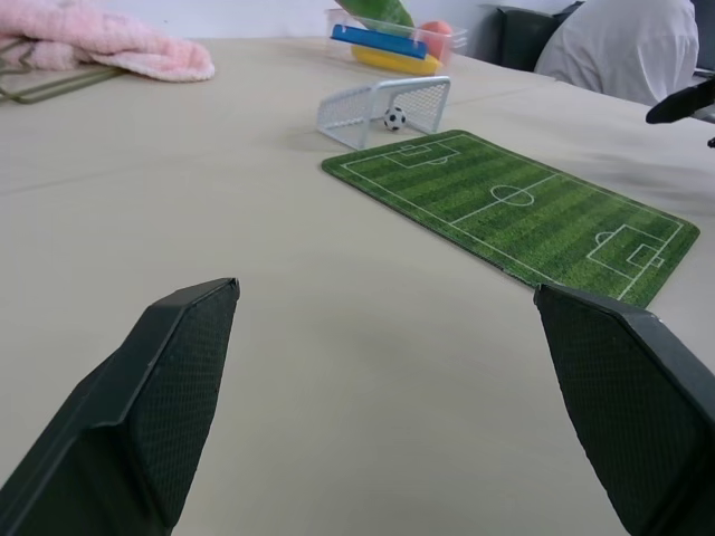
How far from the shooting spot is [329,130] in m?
0.39

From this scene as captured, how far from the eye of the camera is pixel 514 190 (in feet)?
1.13

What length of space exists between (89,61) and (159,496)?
1.822 ft

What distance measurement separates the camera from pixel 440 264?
0.821ft

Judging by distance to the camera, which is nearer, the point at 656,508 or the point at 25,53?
the point at 656,508

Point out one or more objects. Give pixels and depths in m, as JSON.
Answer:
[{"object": "ball", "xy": [396, 116], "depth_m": 0.429}]

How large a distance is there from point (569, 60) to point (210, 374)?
1.39 m

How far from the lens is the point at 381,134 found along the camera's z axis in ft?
1.35

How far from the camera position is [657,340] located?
68mm

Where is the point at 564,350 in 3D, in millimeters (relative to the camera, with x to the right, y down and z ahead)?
(42, 16, 89)

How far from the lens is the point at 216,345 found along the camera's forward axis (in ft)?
0.28

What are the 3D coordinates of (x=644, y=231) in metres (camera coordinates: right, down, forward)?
(0.207, -0.027, 0.314)

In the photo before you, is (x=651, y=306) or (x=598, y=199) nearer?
(x=651, y=306)

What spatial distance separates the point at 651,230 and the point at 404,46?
43.6 centimetres

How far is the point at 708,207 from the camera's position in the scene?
0.38 meters

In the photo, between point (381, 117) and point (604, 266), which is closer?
point (604, 266)

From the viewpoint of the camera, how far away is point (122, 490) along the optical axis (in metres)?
0.06

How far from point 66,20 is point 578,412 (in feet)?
1.82
